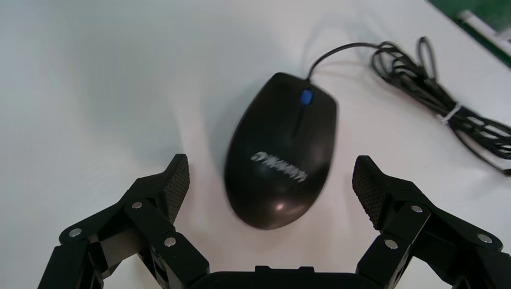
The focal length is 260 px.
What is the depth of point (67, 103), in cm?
15.2
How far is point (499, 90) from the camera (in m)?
0.247
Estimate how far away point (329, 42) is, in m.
0.224
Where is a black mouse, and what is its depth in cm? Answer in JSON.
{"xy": [281, 149], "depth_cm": 13.9}
